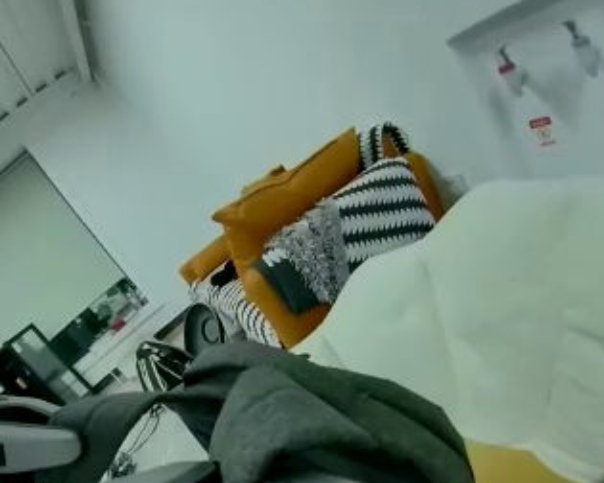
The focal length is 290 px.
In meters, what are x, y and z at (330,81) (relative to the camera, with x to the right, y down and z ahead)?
(0.116, -0.567, 1.029)

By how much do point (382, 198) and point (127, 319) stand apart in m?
2.277

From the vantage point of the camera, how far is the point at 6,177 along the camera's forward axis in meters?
2.201

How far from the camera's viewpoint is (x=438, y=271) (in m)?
0.492

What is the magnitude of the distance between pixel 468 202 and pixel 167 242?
2943 mm

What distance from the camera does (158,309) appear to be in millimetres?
2765

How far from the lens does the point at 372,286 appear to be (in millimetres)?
560

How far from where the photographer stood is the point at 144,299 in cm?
278.1

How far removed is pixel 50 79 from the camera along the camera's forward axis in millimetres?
2327

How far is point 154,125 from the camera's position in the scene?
246.6 centimetres

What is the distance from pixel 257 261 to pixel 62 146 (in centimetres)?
311.7

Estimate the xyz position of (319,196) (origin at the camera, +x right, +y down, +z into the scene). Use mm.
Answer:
(49, -126, 836)

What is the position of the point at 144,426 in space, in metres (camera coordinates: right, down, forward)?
(-0.873, 1.035, 1.240)

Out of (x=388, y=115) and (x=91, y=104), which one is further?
(x=91, y=104)

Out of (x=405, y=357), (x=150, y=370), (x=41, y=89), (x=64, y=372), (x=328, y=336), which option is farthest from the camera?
(x=41, y=89)

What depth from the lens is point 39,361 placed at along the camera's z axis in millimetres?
1910

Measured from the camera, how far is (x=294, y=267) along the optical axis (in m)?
0.671

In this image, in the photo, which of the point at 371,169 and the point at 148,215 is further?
the point at 148,215

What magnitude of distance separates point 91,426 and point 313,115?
49.01 inches

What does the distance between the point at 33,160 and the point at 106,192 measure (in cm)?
97.9

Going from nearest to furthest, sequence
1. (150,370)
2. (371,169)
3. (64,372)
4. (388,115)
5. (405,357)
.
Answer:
(405,357) < (371,169) < (388,115) < (150,370) < (64,372)

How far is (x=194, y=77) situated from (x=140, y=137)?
165.1 cm

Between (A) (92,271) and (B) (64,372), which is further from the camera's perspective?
(A) (92,271)
